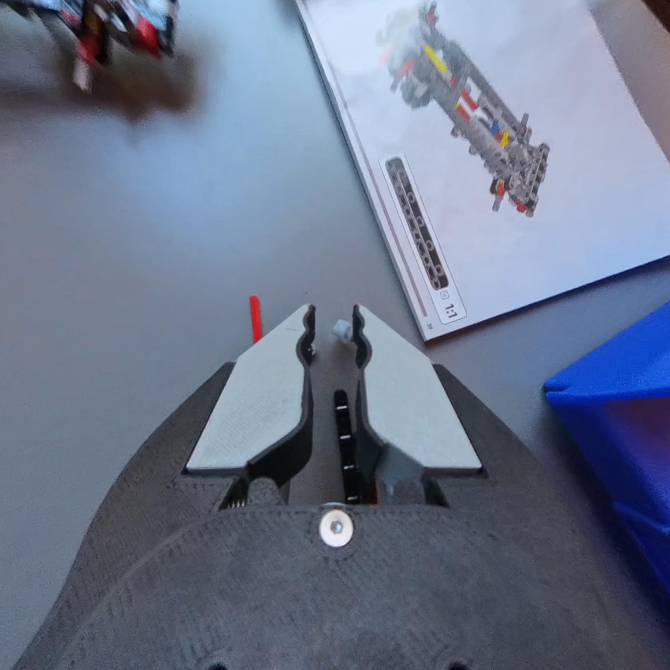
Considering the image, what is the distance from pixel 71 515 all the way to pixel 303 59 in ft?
1.00

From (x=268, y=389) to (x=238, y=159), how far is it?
162mm

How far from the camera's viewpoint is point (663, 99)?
0.645 ft

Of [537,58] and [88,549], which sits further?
[537,58]

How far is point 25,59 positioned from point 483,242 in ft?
1.02

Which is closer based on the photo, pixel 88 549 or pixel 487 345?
pixel 88 549

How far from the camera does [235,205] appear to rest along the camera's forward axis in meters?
0.17

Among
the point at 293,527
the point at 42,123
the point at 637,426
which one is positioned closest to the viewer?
the point at 293,527

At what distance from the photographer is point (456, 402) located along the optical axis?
0.264 feet

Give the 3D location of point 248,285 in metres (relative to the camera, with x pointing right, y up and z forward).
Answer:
(-0.051, 0.030, 0.168)

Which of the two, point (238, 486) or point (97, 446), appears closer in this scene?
point (238, 486)

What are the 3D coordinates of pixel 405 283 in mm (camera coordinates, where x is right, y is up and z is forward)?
(42, 31, 169)

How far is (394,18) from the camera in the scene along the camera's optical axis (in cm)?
18.9

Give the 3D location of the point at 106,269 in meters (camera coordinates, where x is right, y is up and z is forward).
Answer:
(-0.134, 0.038, 0.165)

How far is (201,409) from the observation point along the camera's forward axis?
0.08 meters

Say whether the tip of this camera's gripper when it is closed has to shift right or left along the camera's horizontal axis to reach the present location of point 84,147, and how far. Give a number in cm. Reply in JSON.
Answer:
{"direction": "left", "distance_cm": 15.3}

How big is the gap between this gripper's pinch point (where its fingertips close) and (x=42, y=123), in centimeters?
21.5

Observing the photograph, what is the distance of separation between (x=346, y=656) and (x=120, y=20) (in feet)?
0.88

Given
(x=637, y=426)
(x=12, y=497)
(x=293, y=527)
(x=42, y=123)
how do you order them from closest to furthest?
(x=293, y=527)
(x=637, y=426)
(x=12, y=497)
(x=42, y=123)

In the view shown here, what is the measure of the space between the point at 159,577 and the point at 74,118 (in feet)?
0.84

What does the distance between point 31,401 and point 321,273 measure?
0.575 feet

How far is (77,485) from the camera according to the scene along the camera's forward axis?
150mm

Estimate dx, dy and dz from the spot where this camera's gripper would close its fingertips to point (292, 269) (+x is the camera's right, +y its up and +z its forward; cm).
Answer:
(-2.5, 2.5, 1.8)

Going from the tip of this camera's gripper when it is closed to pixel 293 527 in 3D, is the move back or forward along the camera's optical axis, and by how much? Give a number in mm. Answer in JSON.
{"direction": "back", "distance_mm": 103}

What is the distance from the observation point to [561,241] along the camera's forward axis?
6.98 inches

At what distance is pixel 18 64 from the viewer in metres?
0.18

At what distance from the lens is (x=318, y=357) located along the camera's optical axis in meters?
0.17
